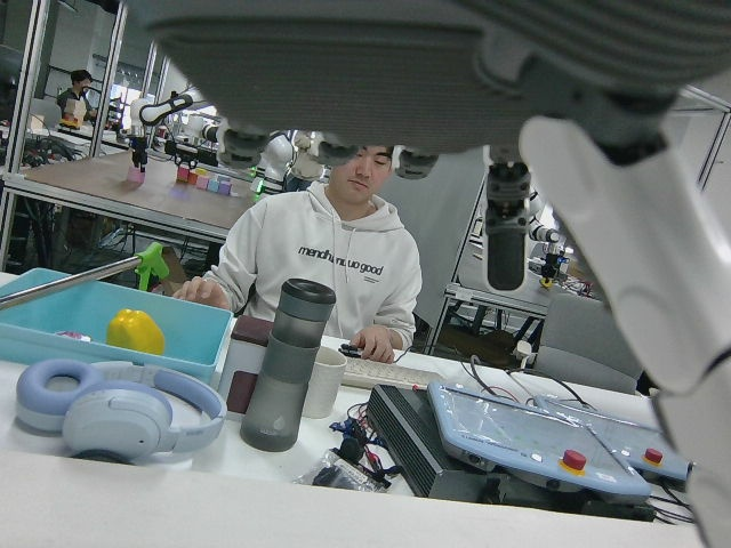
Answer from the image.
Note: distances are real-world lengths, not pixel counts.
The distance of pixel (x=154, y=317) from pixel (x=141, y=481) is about 438 mm.
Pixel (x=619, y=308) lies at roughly 84 mm from the camera.
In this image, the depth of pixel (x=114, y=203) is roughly 2034 mm.
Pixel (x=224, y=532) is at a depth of 445 mm.
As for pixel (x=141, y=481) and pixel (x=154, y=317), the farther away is pixel (x=154, y=317).
